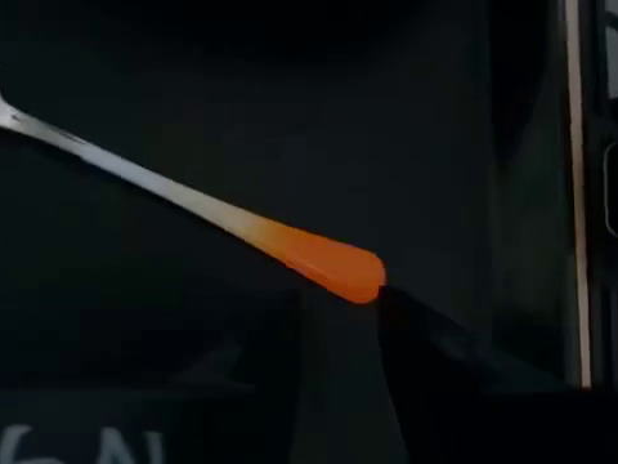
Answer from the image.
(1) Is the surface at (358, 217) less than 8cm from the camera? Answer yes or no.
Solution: no
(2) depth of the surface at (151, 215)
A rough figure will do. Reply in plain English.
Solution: Looking through the camera, the surface at (151, 215) is about 13cm away.
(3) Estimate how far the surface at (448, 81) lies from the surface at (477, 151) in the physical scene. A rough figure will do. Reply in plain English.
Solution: Straight-line distance, the surface at (477, 151) to the surface at (448, 81): 3cm.
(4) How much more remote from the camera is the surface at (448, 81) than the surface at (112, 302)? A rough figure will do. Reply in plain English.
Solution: Relative to the camera, the surface at (448, 81) is deeper than the surface at (112, 302) by 6cm.
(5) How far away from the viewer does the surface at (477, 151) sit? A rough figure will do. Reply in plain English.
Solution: The estimated depth of the surface at (477, 151) from the camera is 17cm.
